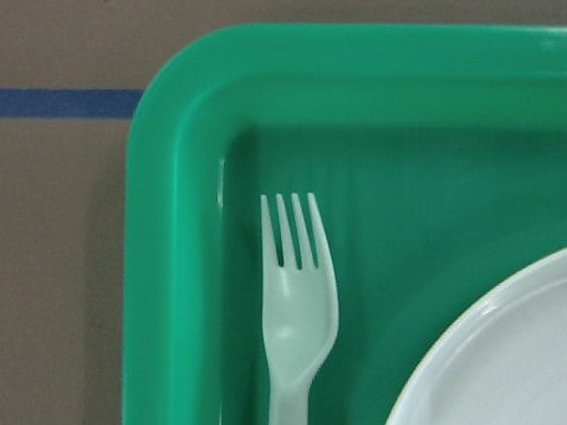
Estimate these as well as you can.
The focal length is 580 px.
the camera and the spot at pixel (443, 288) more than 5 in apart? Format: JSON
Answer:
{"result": true}
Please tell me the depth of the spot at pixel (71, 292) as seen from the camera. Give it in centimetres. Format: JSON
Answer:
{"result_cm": 19.0}
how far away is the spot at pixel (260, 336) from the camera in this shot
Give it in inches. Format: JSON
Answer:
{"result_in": 7.3}
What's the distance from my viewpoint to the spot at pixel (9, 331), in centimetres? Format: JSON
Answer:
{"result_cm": 19.1}
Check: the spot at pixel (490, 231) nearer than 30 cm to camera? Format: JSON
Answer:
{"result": true}
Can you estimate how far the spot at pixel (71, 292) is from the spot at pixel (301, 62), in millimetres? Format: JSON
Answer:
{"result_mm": 107}
